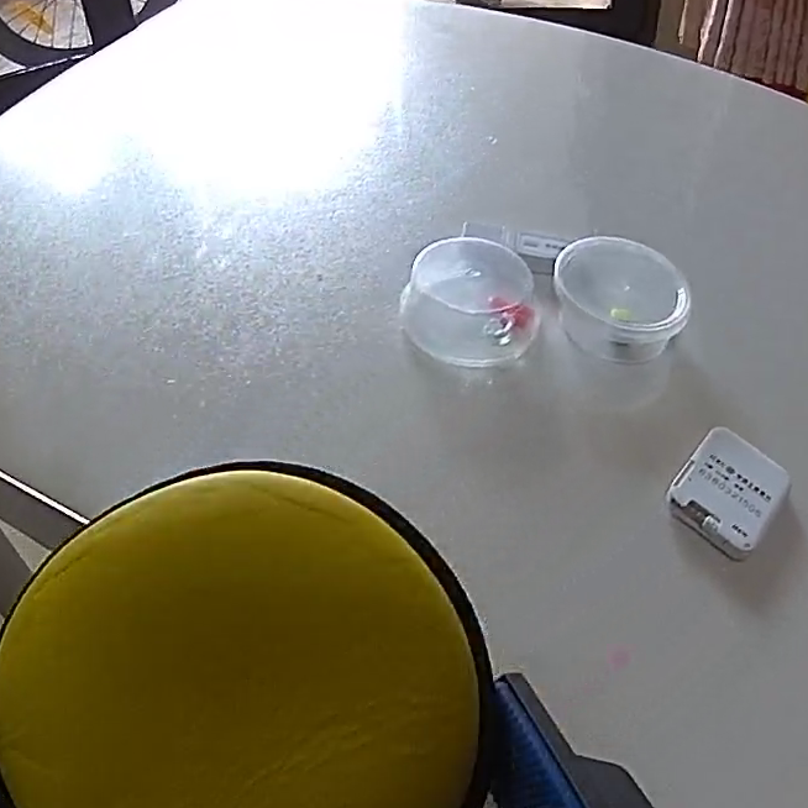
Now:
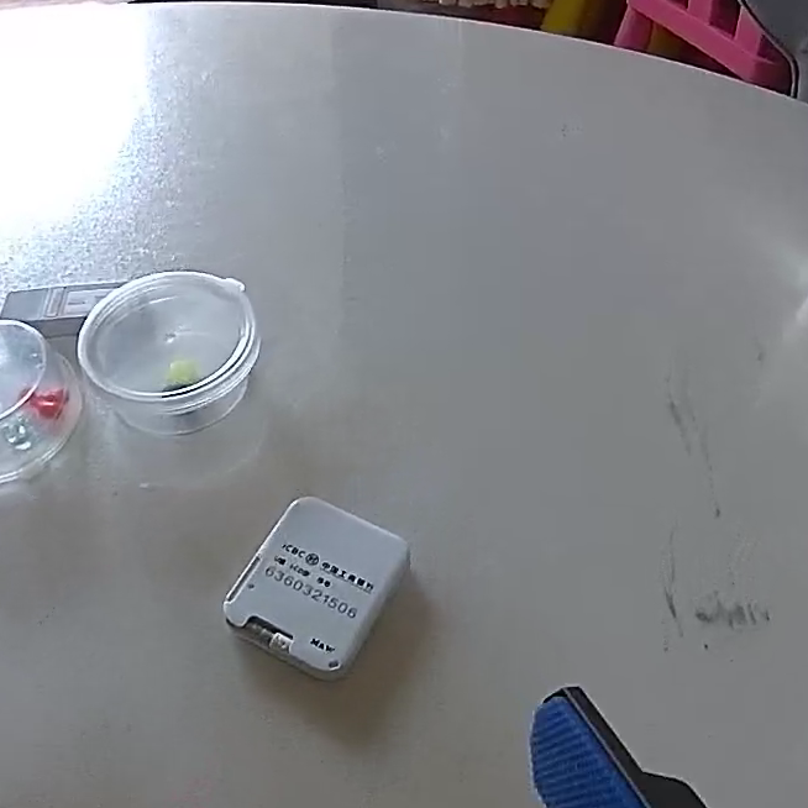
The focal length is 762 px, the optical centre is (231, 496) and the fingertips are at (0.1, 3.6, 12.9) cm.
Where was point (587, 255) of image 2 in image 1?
out of view
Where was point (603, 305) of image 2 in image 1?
out of view
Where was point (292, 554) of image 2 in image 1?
[716, 463]
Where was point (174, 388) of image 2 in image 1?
[631, 323]
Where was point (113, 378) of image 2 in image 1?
[583, 305]
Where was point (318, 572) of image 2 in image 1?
[734, 480]
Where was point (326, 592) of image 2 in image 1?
[740, 495]
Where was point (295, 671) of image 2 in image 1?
[715, 548]
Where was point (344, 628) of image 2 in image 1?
[753, 522]
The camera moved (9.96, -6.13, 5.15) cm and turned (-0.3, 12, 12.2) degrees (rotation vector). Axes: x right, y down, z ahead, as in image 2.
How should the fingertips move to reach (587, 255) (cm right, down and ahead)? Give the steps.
Match in image 1: out of view, so can't triangulate
Depth ≈ 28.2 cm
Right of the camera ≈ 14.9 cm
Down from the camera ≈ -10.1 cm
From the fingertips = (right, down, depth) − fingertips = (14.9, -10.1, 28.2) − (0.1, 3.6, 12.9) = (14.8, -13.7, 15.3) cm
Between the fingers? no
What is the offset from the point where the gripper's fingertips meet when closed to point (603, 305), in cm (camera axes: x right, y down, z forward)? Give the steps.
Match in image 1: out of view, so can't triangulate
Depth ≈ 26.6 cm
Right of the camera ≈ 14.6 cm
Down from the camera ≈ -7.5 cm
From the fingertips = (right, down, depth) − fingertips = (14.6, -7.5, 26.6) − (0.1, 3.6, 12.9) = (14.5, -11.1, 13.7) cm
Between the fingers? no
